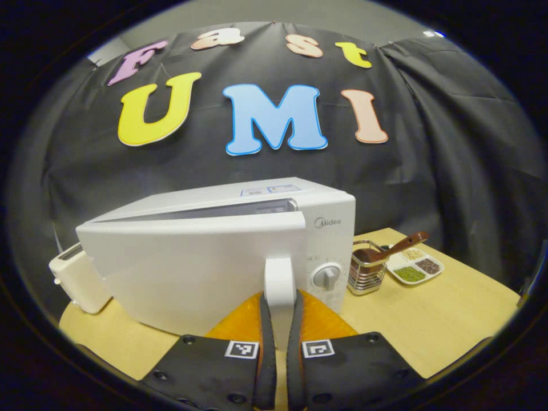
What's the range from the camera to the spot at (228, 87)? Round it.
roughly 51 centimeters
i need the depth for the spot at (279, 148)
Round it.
roughly 58 centimeters
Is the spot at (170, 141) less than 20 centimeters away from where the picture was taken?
no
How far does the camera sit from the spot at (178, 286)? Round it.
roughly 14 centimeters
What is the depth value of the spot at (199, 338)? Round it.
roughly 6 centimeters
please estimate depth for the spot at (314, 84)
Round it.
roughly 57 centimeters
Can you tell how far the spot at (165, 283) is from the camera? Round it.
roughly 14 centimeters
